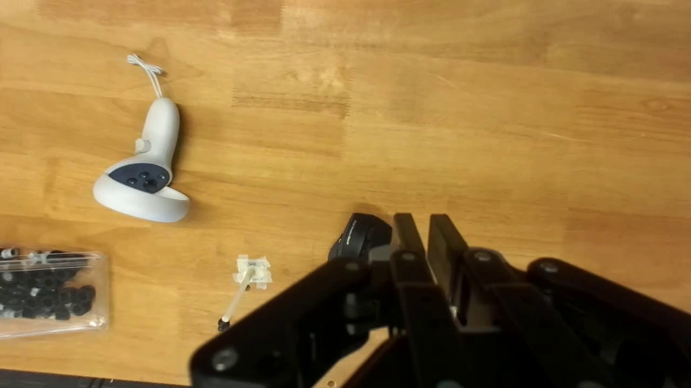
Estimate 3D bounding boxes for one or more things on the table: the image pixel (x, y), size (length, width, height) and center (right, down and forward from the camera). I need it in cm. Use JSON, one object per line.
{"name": "white VR controller", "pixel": [136, 186], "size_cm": [13.0, 7.7, 9.2], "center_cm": [-21.8, -3.5, 43.5]}

